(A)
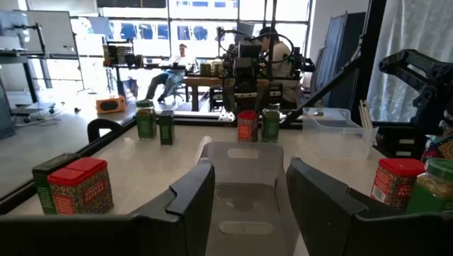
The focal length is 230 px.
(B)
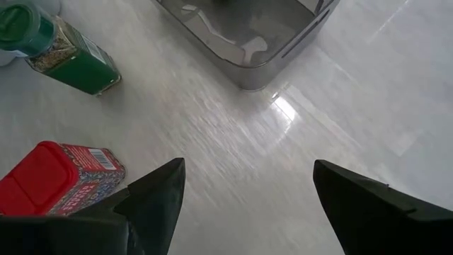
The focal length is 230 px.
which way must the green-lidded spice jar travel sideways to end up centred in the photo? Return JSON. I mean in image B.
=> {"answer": "right"}
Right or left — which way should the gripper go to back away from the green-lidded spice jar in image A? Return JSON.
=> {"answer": "left"}
